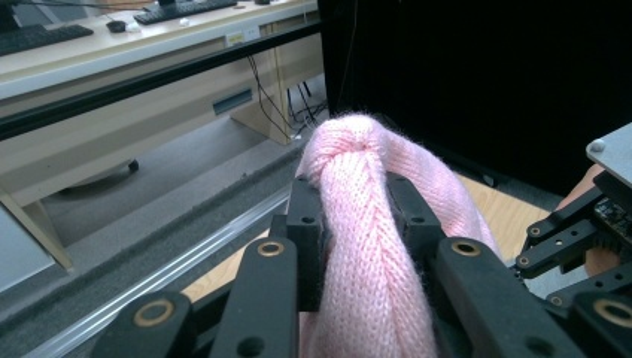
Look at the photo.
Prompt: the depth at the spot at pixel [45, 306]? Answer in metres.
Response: Around 1.158 metres.

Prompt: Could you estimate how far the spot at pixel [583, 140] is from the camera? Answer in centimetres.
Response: Around 117.5 centimetres.

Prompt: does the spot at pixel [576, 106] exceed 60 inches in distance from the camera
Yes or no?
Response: No.

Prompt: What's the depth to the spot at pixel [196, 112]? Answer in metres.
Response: Around 1.420 metres.

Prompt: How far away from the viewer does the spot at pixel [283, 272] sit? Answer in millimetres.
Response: Around 65 millimetres.

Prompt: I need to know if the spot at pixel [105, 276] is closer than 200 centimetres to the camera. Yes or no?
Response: Yes.

